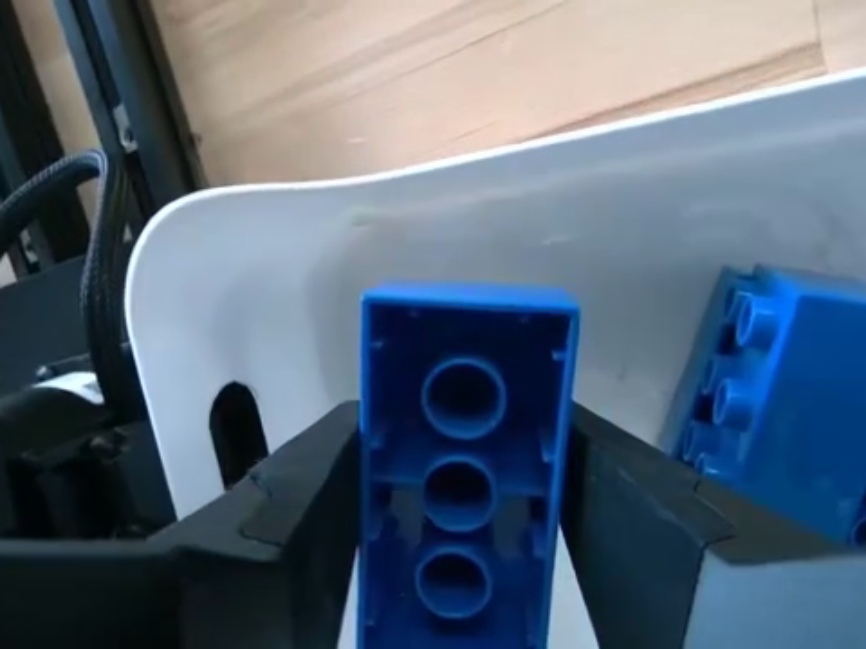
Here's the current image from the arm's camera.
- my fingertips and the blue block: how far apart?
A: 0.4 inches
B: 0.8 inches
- B: 0.8 inches
